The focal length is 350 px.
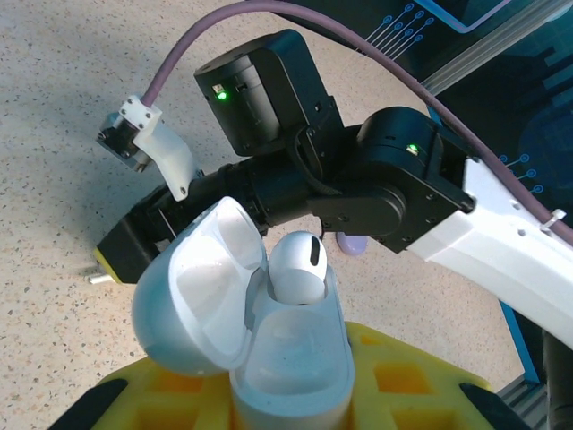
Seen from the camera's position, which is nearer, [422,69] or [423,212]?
[423,212]

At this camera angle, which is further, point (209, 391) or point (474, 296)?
point (474, 296)

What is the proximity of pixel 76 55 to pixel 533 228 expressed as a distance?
436mm

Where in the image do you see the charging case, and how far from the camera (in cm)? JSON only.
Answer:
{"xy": [290, 357], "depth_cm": 6.4}

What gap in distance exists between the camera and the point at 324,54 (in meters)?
0.684

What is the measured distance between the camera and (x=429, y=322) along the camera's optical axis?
1.821ft

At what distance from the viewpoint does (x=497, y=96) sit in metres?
0.797

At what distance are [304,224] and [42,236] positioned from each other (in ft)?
0.960

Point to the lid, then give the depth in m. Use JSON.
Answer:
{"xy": [192, 301], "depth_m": 0.058}

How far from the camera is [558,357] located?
28.1 cm

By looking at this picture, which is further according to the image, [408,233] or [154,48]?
[154,48]

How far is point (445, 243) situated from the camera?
20.9 centimetres

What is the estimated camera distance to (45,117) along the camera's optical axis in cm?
32.3

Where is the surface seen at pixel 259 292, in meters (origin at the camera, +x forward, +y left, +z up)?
(0.082, 0.006, -0.018)

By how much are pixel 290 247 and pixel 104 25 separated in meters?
0.438

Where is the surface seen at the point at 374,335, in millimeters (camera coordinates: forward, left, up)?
(79, -20, -27)

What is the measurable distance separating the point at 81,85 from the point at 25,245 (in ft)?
0.573

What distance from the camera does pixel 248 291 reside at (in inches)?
3.08

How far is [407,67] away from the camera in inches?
33.06
